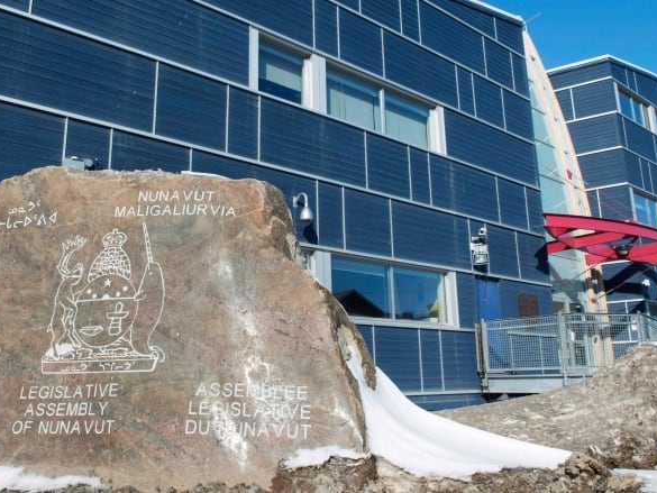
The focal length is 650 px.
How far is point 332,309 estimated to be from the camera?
5.46 meters

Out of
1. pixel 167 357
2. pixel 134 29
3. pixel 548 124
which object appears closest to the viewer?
pixel 167 357

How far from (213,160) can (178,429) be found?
667 cm

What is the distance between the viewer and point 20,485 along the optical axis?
4.91 meters

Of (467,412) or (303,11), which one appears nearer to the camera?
(467,412)

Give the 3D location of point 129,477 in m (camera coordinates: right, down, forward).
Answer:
(-1.52, 1.77, 4.95)

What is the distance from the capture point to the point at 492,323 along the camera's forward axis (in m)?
14.7

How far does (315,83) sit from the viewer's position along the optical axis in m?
13.0

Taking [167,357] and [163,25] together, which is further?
[163,25]

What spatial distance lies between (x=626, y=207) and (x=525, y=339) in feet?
40.4

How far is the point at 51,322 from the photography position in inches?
215

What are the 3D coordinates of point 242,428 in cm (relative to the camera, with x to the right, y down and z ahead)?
(-66, 139, 497)

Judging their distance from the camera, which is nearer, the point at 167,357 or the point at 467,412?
the point at 167,357

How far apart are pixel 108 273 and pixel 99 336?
54 centimetres

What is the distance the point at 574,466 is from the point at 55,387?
4.19 meters

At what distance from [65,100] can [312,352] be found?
6449mm

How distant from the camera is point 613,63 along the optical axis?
2530 cm

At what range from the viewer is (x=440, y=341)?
1391 centimetres

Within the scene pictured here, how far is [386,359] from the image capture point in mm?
12595

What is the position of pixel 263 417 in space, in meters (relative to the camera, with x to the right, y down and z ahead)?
(-0.50, 1.31, 5.01)

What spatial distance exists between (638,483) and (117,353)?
4.29 metres

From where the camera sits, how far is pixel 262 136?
1177 centimetres

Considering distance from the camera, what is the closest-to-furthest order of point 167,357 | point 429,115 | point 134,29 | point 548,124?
point 167,357 → point 134,29 → point 429,115 → point 548,124
